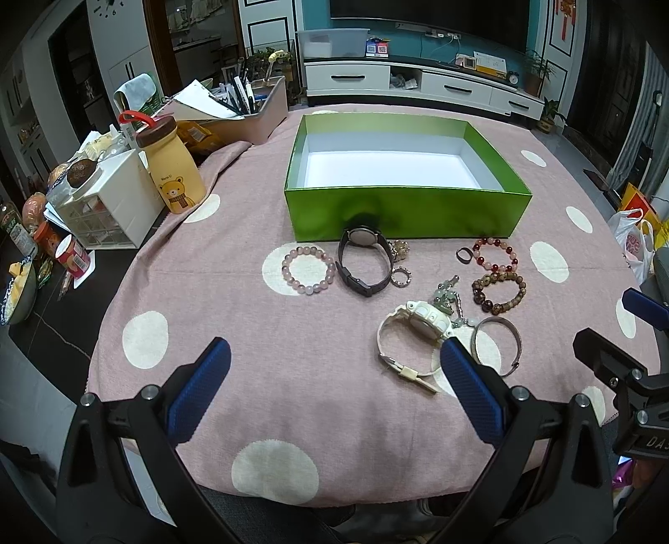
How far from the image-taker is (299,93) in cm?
166.9

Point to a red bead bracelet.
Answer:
[495,253]

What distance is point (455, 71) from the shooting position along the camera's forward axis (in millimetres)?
1324

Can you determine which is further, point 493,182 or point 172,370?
point 493,182

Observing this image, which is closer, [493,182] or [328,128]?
[493,182]

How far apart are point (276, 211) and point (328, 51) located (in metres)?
1.737

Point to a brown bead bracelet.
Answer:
(499, 290)

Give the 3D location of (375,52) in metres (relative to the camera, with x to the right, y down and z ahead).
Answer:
(0.294, -1.525, 1.361)

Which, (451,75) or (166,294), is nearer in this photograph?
(166,294)

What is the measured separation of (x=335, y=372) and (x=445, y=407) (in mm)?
99

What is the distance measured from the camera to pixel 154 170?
274 mm

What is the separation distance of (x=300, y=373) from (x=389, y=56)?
7.051ft

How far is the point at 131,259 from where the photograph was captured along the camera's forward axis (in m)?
0.291

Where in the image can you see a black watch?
(363, 261)

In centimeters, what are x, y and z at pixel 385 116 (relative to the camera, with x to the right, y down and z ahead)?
(8.1, -23.4, 35.0)

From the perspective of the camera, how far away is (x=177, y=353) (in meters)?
0.210

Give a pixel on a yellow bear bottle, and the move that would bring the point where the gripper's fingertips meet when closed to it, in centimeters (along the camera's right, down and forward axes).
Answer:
(175, 167), offset (-21.9, -17.1, 15.7)

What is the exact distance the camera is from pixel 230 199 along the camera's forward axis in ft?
1.135

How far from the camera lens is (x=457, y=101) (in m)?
1.527

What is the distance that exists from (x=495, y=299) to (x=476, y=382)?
0.654 feet

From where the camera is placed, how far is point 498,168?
28.5cm

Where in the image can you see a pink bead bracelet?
[308, 270]

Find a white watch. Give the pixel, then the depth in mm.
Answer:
(413, 330), 222 mm
